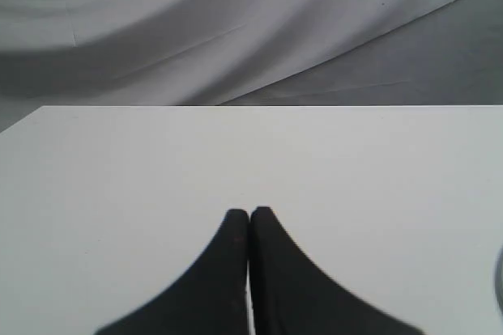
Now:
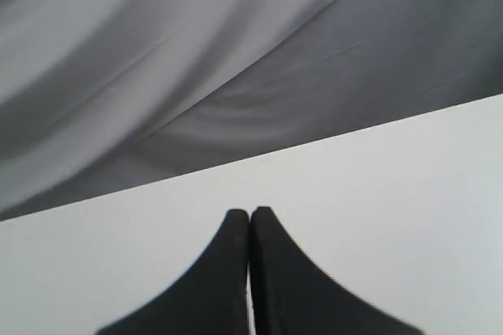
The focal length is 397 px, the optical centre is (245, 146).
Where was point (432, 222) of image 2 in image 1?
[404, 153]
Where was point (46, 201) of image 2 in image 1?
hidden
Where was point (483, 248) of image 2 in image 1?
[441, 173]
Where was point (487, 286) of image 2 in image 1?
[432, 193]
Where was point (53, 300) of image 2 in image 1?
[70, 147]
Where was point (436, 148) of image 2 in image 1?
[432, 114]
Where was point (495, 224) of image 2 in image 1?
[460, 162]
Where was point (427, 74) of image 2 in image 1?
hidden
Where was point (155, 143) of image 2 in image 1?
hidden
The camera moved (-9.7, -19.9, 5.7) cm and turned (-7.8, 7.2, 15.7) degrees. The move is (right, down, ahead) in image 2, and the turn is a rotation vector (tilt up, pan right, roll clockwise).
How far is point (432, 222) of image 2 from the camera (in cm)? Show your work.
In image 1: (404, 153)
Lens distortion: small
Corrected for the turn = (404, 153) rotated by (7.8, -7.2, -15.7) degrees = (340, 65)
Disparity in y = 65 - 222 = -157 px
Pixels from centre = 65 - 146 = -81 px
Depth = (focal length · move down - pixels from centre · move ahead) / disparity = (397 · (-19.9) - (-81) · 5.7) / (-157) = (-7900.3 - (-461.7)) / (-157) = -7438.6 / (-157) = 47.4 cm
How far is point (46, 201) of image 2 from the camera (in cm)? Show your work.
In image 1: hidden, so can't triangulate
Depth ≈ 115.0 cm
